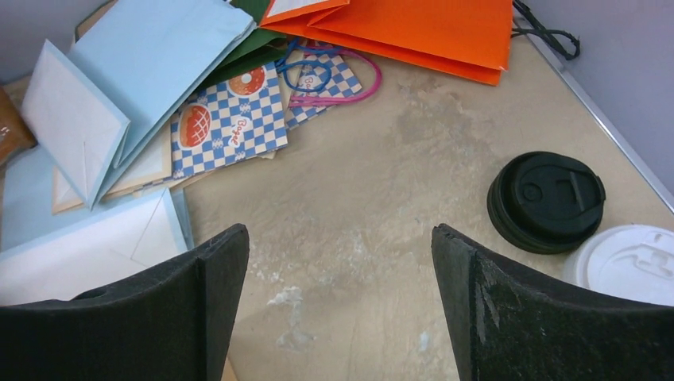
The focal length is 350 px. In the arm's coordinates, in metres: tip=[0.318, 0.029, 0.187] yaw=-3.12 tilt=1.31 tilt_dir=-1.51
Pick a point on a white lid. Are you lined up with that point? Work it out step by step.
White lid: pixel (630, 258)
Spot straight below the gripper: (371, 290)
Error right in the picture ~ 0.195 m
Error up in the picture ~ 0.012 m
Picture right, in the arm's axes = (cos(yaw), sin(yaw)) = (cos(-3.12), sin(-3.12)) = (-1.000, -0.022)
Picture up, in the arm's axes = (-sin(yaw), cos(yaw)) = (0.022, -1.000)
Move = error right * picture right + error up * picture up = 0.195 * (-1.000, -0.022) + 0.012 * (0.022, -1.000) = (-0.195, -0.016) m
New position = tip + move = (0.318, 0.029) + (-0.195, -0.016) = (0.123, 0.013) m
Length of the move = sqrt((-0.195)**2 + (-0.016)**2) = 0.196 m
Lined up (within 0.02 m)? 0.196 >= 0.02, so no
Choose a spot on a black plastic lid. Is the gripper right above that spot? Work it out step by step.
Black plastic lid: pixel (546, 198)
Spot straight below the gripper: (371, 290)
Error right in the picture ~ 0.149 m
Error up in the picture ~ 0.065 m
Picture right, in the arm's axes = (cos(yaw), sin(yaw)) = (cos(-3.12), sin(-3.12)) = (-1.000, -0.022)
Picture up, in the arm's axes = (-sin(yaw), cos(yaw)) = (0.022, -1.000)
Move = error right * picture right + error up * picture up = 0.149 * (-1.000, -0.022) + 0.065 * (0.022, -1.000) = (-0.148, -0.068) m
New position = tip + move = (0.318, 0.029) + (-0.148, -0.068) = (0.170, -0.039) m
Length of the move = sqrt((-0.148)**2 + (-0.068)**2) = 0.163 m
Lined up (within 0.02 m)? 0.163 >= 0.02, so no
